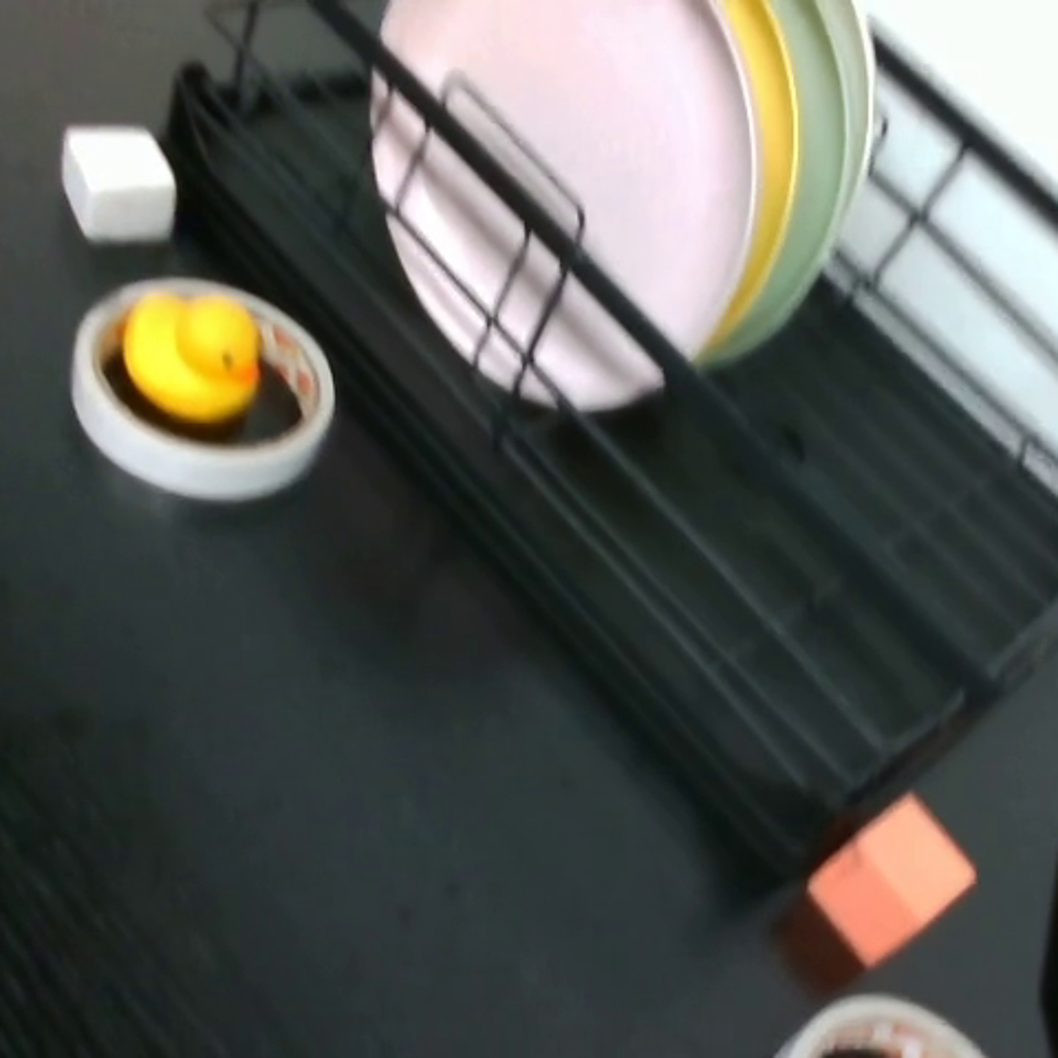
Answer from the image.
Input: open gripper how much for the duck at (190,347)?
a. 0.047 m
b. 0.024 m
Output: a
